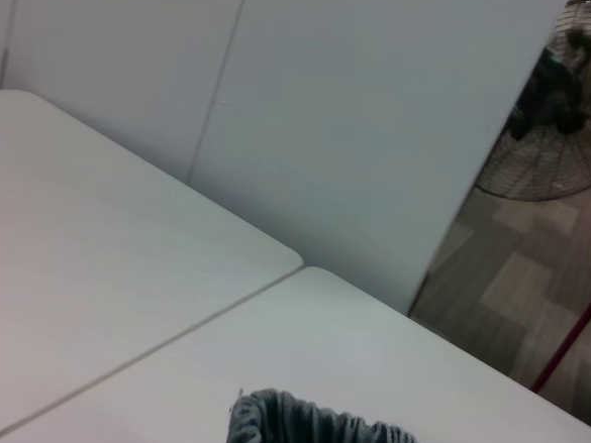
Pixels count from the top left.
The distance from the camera to the point at column 90, row 74 comes out to ninety-six centimetres.
The distance separating the plain white table @ column 89, row 275 and the large standing fan @ column 563, row 123 is roughly one hundred thirty-one centimetres.
Between the plain white table @ column 89, row 275 and the large standing fan @ column 563, row 123, the lens is nearest to the plain white table.
In this photo, of the point at column 481, row 64 and the point at column 550, row 116, the more distant one is the point at column 550, row 116.
Measured from the camera, the point at column 558, row 361 is one hundred thirty-seven centimetres away.
